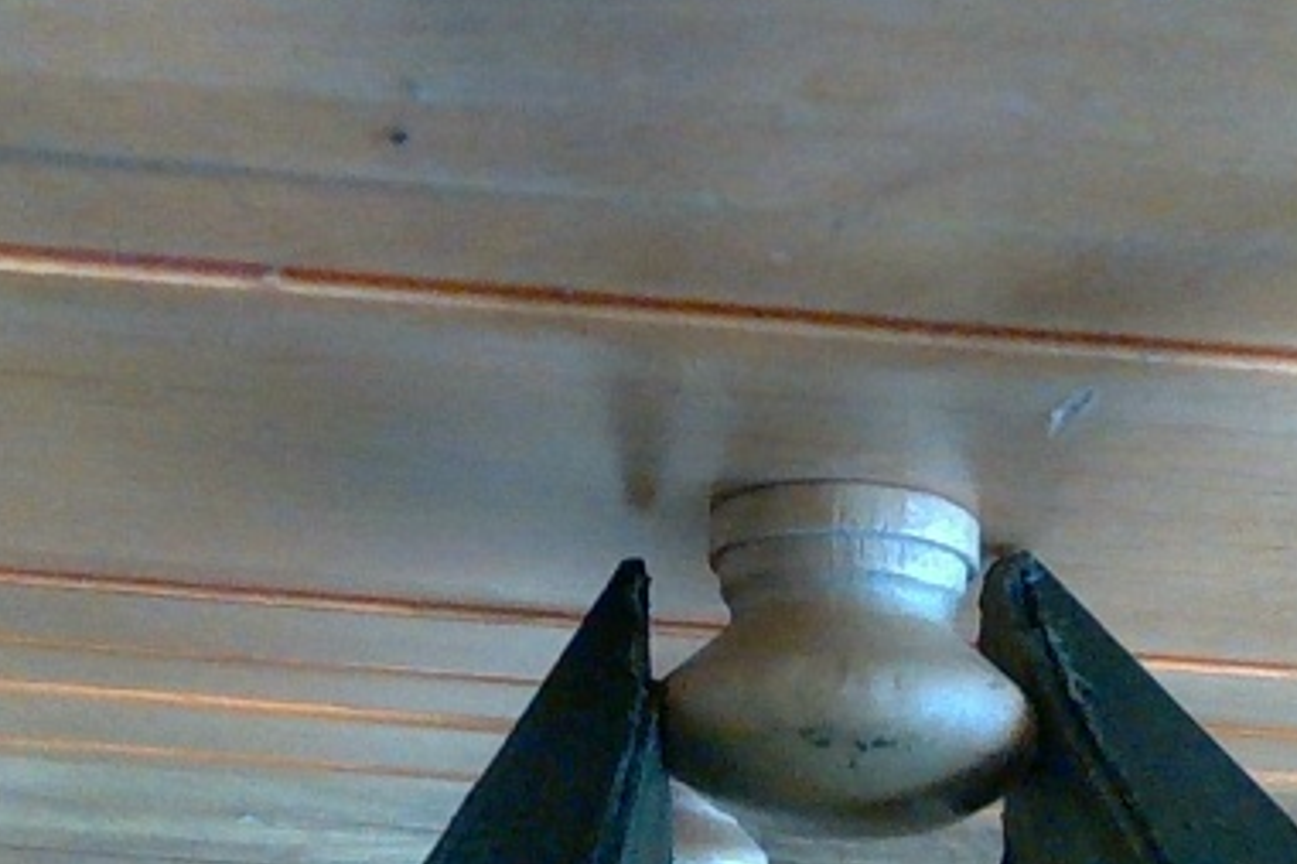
[request] Teleop here, how wide is the round wooden knob so I can set the jaws in cm?
[reply] 1.8 centimetres
[request] how far away is the round wooden knob from the camera in this shot
Give it in cm.
[reply] 7.7 centimetres
